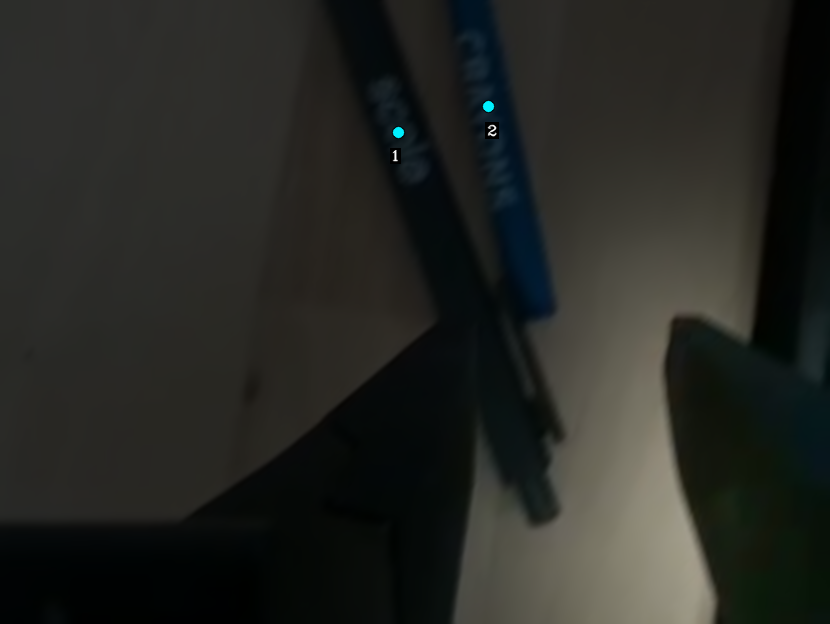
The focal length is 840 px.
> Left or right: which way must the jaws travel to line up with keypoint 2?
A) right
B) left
B) left
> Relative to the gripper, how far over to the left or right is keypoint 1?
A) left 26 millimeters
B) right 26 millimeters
A) left 26 millimeters
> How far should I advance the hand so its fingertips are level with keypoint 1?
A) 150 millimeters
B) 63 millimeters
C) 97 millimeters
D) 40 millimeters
D) 40 millimeters
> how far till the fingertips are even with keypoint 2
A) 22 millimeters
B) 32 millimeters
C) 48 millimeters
C) 48 millimeters
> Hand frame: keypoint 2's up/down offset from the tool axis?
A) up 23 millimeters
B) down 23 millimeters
A) up 23 millimeters
